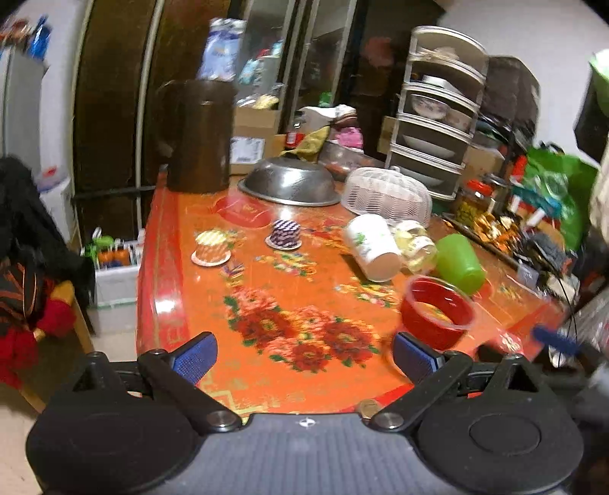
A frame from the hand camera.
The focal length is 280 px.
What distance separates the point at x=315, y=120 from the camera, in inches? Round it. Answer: About 33 inches.
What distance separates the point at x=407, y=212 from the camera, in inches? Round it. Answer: About 23 inches.
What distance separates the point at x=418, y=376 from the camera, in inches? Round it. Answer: About 4 inches.
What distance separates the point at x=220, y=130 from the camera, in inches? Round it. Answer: About 22 inches.
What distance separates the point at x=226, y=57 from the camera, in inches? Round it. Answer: About 35 inches.
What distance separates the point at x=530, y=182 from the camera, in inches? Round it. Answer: About 33 inches.
